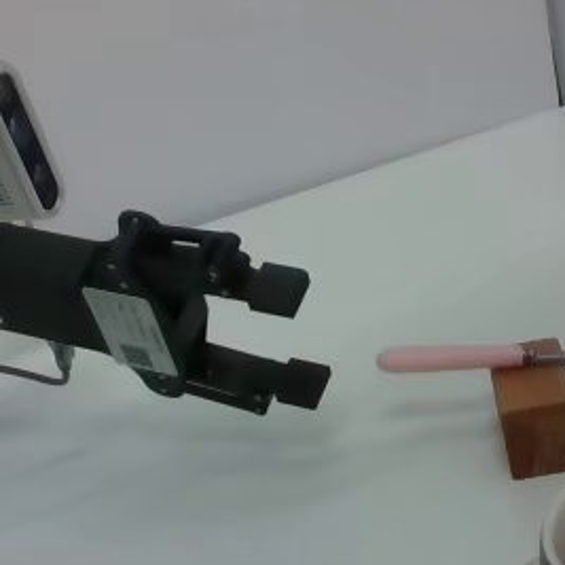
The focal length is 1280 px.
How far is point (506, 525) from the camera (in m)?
0.462
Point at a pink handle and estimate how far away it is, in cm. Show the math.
Location: (405, 358)
Opposite edges: (377, 358), (523, 358)
Size in the image = 523 - 377 = 146 px
Actual size ≈ 5.8 cm
Depth = focal length × actual size / size in the image = 1280 × 5.8 / 146 = 50.8 cm
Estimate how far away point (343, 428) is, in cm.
56.2
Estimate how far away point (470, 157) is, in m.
0.901
